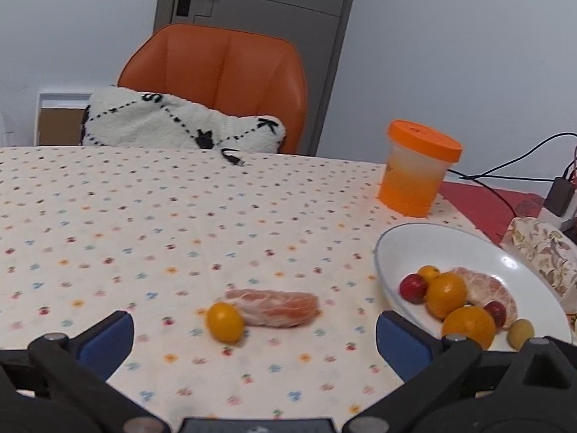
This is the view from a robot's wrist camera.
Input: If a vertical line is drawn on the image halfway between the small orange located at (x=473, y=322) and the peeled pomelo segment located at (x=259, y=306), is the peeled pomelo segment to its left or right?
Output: left
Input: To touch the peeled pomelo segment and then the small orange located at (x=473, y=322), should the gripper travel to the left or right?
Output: right
